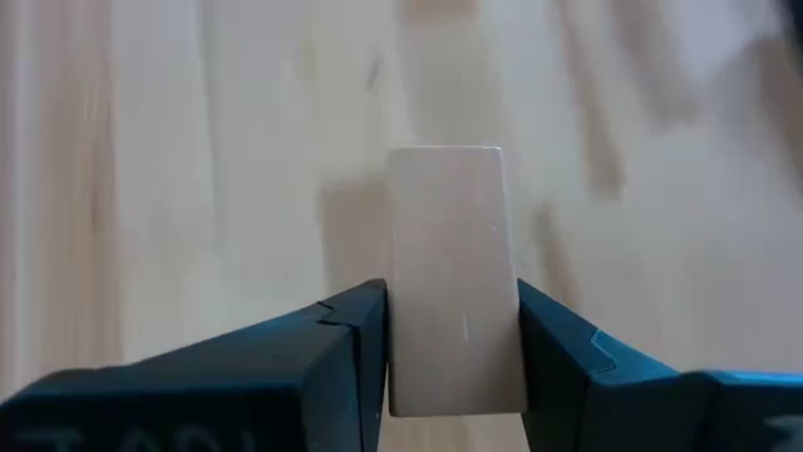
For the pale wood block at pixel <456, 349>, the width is 3 cm.
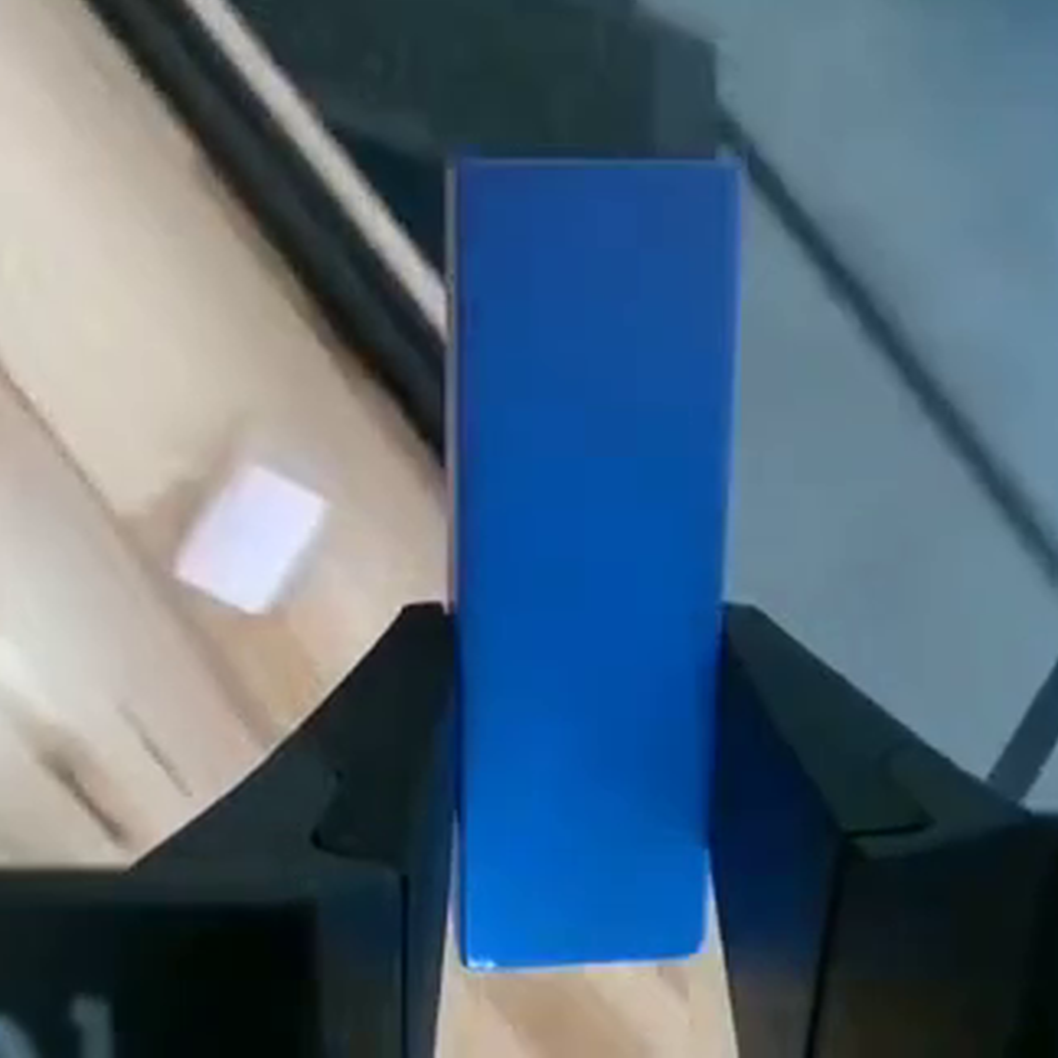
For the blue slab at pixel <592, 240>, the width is 2 cm.
